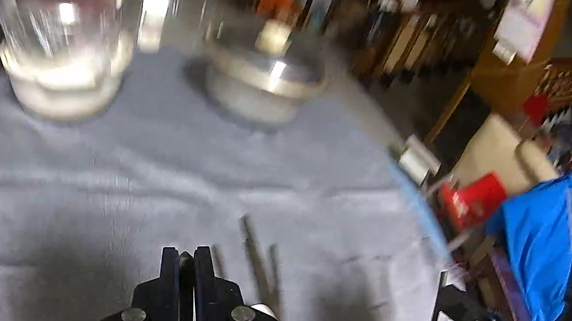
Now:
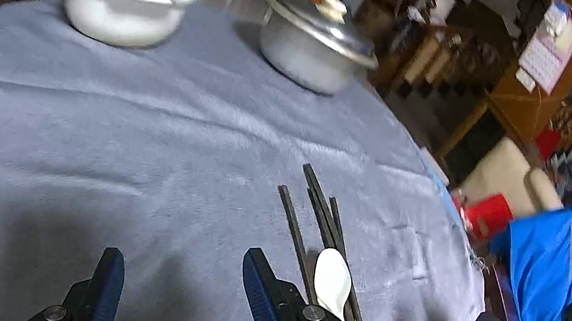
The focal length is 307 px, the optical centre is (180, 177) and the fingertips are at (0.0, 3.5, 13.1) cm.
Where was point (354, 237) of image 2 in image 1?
[296, 283]
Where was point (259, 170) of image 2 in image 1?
[194, 234]
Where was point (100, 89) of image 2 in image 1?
[46, 175]
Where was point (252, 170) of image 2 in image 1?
[187, 236]
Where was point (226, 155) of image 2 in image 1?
[161, 225]
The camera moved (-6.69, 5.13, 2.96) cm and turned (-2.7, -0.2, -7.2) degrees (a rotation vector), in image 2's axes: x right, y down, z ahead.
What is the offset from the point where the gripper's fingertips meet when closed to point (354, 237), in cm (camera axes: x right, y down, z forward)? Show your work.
In image 1: (296, 283)
Lens distortion: too large to triangulate
Depth by eye ≈ 27.0 cm
Right of the camera ≈ 17.6 cm
Down from the camera ≈ 6.1 cm
Offset = (right, down, depth) - fingertips = (17.6, 6.1, 27.0) - (0.0, 3.5, 13.1) = (17.6, 2.6, 13.9) cm
Between the fingers? no
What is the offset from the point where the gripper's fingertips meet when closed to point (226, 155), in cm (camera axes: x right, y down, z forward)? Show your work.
In image 1: (161, 225)
Lens distortion: small
Corrected for the turn = (161, 225) rotated by (2.7, 0.2, 7.2) degrees = (157, 208)
Shift in x = 157 - 226 = -69 px
Pixels from centre = 157 - 180 = -23 px
Depth = (focal length × move right - pixels from centre × move ahead) / shift = (307 × (-6.69) - (-23) × 2.96) / (-69) = (-2053.83 - (-68.08)) / (-69) = -1985.75 / (-69) = 28.8 cm
Right of the camera = (x - centre x) × depth / focal length = (226 - 180) × 28.8 / 307 = 4.3 cm
Down from the camera = (y - centre y) × depth / focal length = (155 - 177) × 28.8 / 307 = -2.1 cm
Offset = (right, down, depth) - fingertips = (4.3, -2.1, 28.8) - (0.0, 3.5, 13.1) = (4.3, -5.6, 15.7) cm
Between the fingers? no
